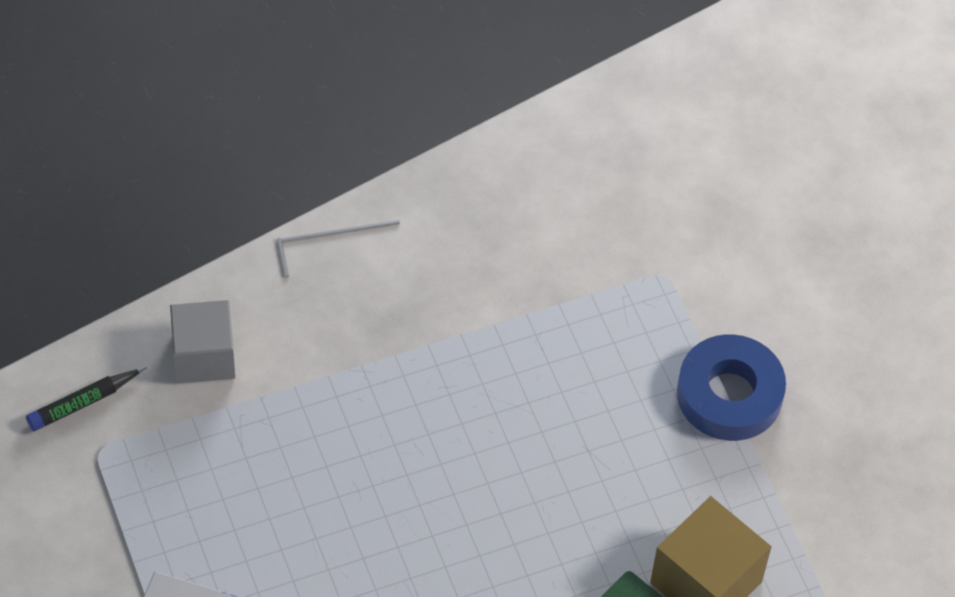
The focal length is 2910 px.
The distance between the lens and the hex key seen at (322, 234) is 6.5 ft.
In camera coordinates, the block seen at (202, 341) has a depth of 6.2 ft.
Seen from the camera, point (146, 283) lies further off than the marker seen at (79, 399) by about 3.4 ft.
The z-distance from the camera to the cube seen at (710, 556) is 5.9 ft.
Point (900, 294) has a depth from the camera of 6.5 ft.
